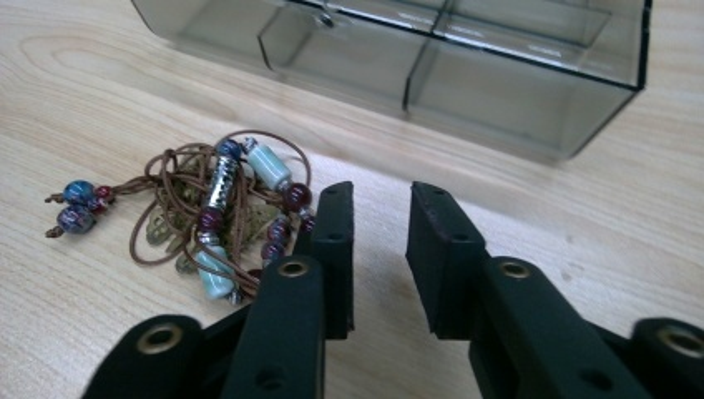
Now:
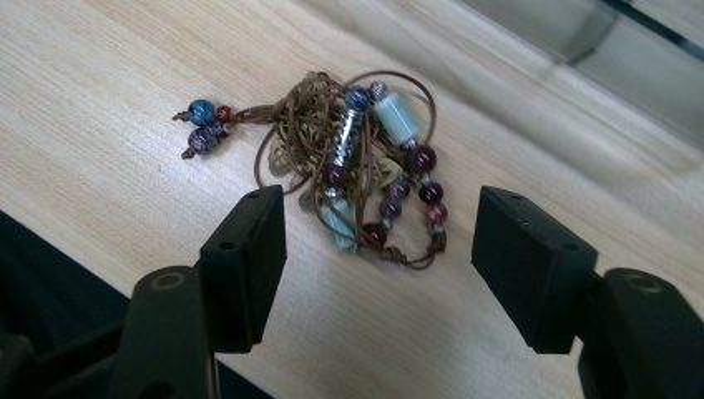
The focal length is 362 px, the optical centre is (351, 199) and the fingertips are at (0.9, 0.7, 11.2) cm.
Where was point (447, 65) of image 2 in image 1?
[314, 132]
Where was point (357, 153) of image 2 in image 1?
[233, 201]
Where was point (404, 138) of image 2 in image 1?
[276, 179]
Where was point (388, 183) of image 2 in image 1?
[268, 225]
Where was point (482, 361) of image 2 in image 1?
out of view
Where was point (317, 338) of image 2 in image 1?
out of view
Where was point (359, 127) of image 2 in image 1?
[233, 174]
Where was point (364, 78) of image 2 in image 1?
[235, 136]
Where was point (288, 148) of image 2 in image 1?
[166, 214]
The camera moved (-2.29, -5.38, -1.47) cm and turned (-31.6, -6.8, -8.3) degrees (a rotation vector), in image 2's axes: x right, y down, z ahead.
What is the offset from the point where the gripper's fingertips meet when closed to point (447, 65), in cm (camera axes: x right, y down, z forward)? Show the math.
Match in image 1: (314, 132)
Lens distortion: small
With the camera's turn undone = (314, 132) rotated by (31.6, 6.8, 8.3) degrees = (385, -130)
Parallax in y = -130 - 65 = -195 px
Pixels from centre = -130 - 199 = -329 px
Depth = (focal length * move down - pixels from centre * move ahead) / parallax = (362 * (-5.38) - (-329) * (-1.47)) / (-195) = (-1947.56 - 483.63) / (-195) = -2431.19 / (-195) = 12.5 cm
Right of the camera = (x - centre x) * depth / focal length = (447 - 351) * 12.5 / 362 = 3.3 cm
Down from the camera = (y - centre y) * depth / focal length = (65 - 199) * 12.5 / 362 = -4.6 cm
Offset = (right, down, depth) - fingertips = (3.3, -4.6, 12.5) - (0.9, 0.7, 11.2) = (2.4, -5.3, 1.3) cm
Is that point where the fingertips would close? no
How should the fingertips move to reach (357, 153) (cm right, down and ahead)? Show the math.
Match in image 1: (233, 201)
Lens distortion: small
With the camera's turn undone = (233, 201) rotated by (31.6, 6.8, 8.3) degrees = (280, -35)
Parallax in y = -35 - 153 = -188 px
Pixels from centre = -35 - 199 = -234 px
Depth = (focal length * move down - pixels from centre * move ahead) / parallax = (362 * (-5.38) - (-234) * (-1.47)) / (-188) = (-1947.56 - 343.98) / (-188) = -2291.54 / (-188) = 12.2 cm
Right of the camera = (x - centre x) * depth / focal length = (357 - 351) * 12.2 / 362 = 0.2 cm
Down from the camera = (y - centre y) * depth / focal length = (153 - 199) * 12.2 / 362 = -1.6 cm
Offset = (right, down, depth) - fingertips = (0.2, -1.6, 12.2) - (0.9, 0.7, 11.2) = (-0.7, -2.3, 1.0) cm
Is that point where the fingertips would close? no
